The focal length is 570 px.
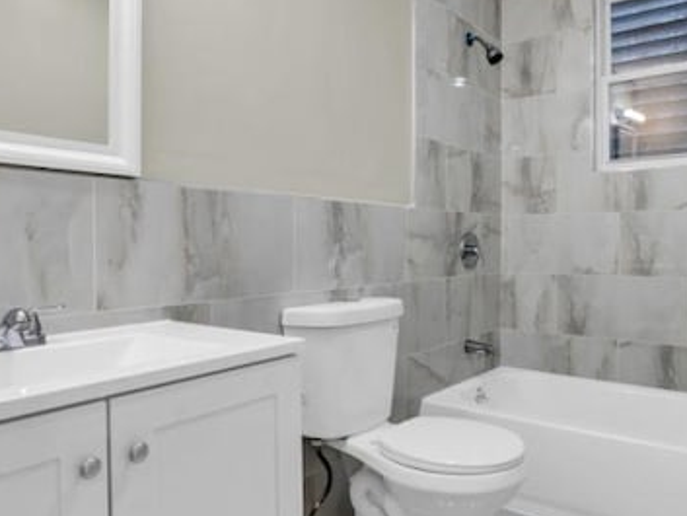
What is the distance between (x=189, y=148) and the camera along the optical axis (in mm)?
1658

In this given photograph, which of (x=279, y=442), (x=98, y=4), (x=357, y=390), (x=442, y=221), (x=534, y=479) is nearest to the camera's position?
(x=279, y=442)

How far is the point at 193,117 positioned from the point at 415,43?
1.20 metres

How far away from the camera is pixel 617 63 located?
8.97 ft

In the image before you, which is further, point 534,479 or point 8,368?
point 534,479

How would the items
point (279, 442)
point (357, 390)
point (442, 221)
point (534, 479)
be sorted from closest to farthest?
1. point (279, 442)
2. point (357, 390)
3. point (534, 479)
4. point (442, 221)

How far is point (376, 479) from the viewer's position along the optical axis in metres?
1.95

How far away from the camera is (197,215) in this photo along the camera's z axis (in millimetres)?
1654

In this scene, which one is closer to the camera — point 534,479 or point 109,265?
point 109,265

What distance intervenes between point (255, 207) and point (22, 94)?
25.9 inches

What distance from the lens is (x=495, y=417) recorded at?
2.30m

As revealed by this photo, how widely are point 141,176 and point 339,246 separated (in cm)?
75

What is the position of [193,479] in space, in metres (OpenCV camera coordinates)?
(-0.26, 0.39, 1.05)

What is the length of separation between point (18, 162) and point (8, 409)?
2.21 ft

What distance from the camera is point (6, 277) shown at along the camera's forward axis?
131 cm

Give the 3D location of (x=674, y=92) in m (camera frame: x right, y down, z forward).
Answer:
(1.61, -0.80, 2.57)

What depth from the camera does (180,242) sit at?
161 cm

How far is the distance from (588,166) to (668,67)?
59 cm

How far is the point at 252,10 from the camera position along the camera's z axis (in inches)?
71.5

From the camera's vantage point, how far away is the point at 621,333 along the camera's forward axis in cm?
263

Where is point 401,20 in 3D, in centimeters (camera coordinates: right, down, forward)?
(26, -101, 240)

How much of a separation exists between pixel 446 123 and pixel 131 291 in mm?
1667
